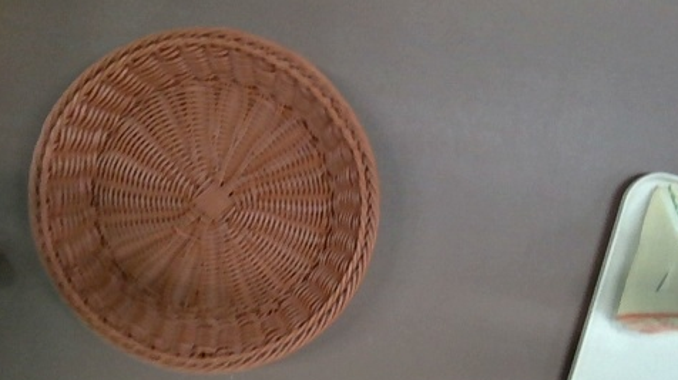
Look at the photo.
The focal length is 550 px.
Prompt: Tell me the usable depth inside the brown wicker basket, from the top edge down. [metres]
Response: about 0.05 m

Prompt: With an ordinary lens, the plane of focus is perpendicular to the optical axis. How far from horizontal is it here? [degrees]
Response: about 6°

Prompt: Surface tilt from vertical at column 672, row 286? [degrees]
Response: about 2°

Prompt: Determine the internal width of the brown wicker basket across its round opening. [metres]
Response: about 0.28 m

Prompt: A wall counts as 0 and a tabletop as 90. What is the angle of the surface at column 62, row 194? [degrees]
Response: about 35°

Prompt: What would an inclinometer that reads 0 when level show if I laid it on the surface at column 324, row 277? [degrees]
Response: about 56°

